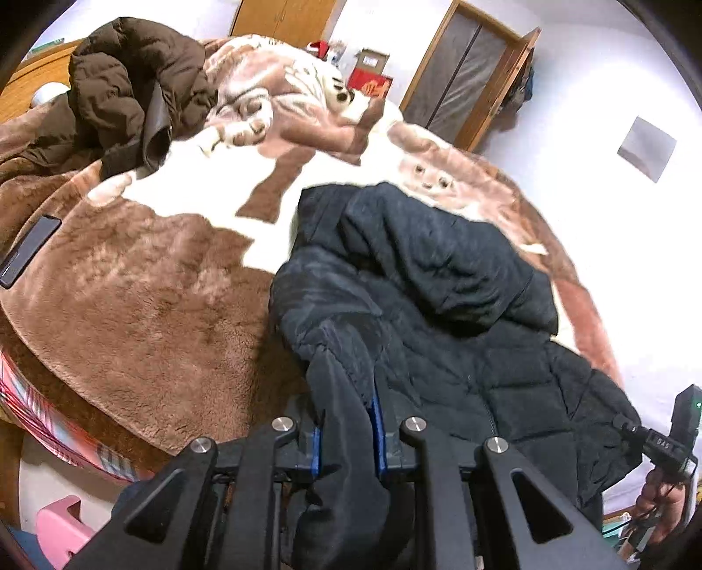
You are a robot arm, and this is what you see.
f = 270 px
Q1. Quick check: how far is pixel (266, 457) from pixel (314, 170) (inches)? Roughly is fine.
A1. roughly 22 inches

Q2. Quick check: how far is pixel (538, 261) from pixel (309, 122) (inches)? Roughly is fine.
A2. roughly 29 inches

Q3. Quick check: how far is pixel (315, 422) from pixel (128, 208) (inches)? Roughly is fine.
A3. roughly 18 inches

Q4. Looking at this photo, what's the depth of pixel (185, 151) (inches)? Roughly is fine.
A4. roughly 15 inches

Q5. How far does the camera sit from pixel (309, 122) (inches)? Roughly is fine.
A5. roughly 23 inches

Q6. the camera and pixel (266, 457) more than 6 inches apart?
A6. no

Q7. So how much further back is pixel (538, 261) than pixel (315, 422), then (inches)? Roughly is fine.
A7. roughly 21 inches

